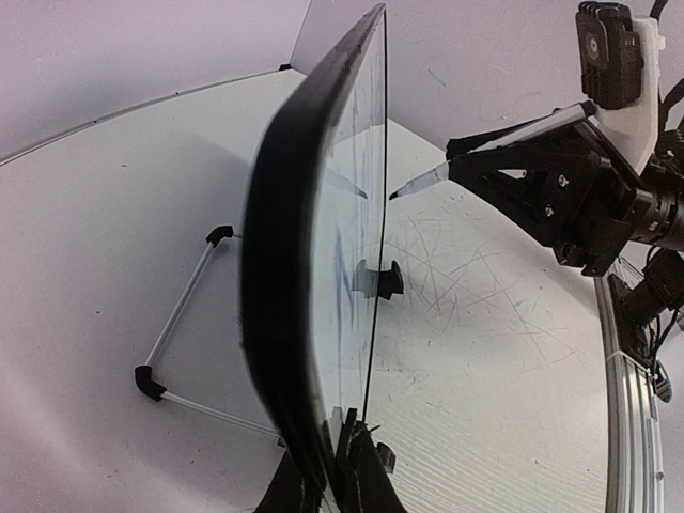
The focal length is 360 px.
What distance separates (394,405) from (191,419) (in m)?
0.146

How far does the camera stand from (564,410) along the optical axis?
29.9 centimetres

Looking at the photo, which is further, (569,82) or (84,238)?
(569,82)

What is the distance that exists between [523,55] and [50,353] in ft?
2.426

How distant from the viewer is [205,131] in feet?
1.395

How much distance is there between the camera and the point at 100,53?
0.343 meters

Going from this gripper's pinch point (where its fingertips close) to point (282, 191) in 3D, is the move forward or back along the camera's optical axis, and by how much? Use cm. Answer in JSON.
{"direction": "back", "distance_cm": 4.9}

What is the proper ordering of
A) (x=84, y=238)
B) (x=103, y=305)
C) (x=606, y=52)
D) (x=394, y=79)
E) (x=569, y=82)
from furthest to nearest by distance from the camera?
(x=394, y=79) > (x=569, y=82) > (x=84, y=238) > (x=103, y=305) > (x=606, y=52)

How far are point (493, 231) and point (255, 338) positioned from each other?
0.510m

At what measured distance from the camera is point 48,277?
22.1 cm

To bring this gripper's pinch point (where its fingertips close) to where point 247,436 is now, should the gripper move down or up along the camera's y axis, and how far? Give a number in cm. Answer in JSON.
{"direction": "down", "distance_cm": 6.5}

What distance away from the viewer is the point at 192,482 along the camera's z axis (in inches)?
6.75

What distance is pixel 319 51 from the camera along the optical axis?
0.701 metres

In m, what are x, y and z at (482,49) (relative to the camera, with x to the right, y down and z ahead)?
(0.267, -0.357, 0.544)

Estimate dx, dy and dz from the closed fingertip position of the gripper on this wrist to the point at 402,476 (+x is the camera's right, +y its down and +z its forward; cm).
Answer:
(4.7, 10.4, 12.1)

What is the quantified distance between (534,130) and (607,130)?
0.045 metres

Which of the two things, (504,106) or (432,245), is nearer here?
(432,245)

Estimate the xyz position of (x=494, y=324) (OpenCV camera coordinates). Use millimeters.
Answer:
(171, 78, 354)

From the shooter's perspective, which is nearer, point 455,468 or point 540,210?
point 540,210

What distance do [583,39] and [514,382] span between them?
29.6cm

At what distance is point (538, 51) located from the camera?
497mm

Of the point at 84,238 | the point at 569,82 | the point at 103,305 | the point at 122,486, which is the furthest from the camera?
the point at 569,82

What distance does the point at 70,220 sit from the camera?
0.862ft

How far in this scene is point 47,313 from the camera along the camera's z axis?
20.3cm

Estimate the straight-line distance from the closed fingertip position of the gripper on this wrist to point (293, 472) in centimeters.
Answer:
2.9

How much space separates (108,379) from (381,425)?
0.189 meters

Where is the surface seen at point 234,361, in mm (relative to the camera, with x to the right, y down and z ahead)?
(-68, 77, 238)
